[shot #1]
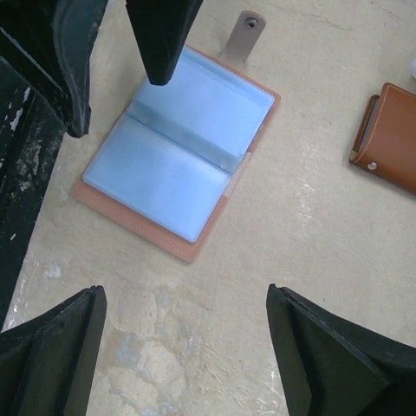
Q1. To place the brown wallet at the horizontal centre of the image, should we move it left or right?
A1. Left.

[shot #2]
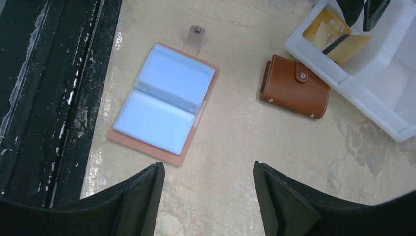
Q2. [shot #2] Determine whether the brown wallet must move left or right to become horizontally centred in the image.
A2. Left.

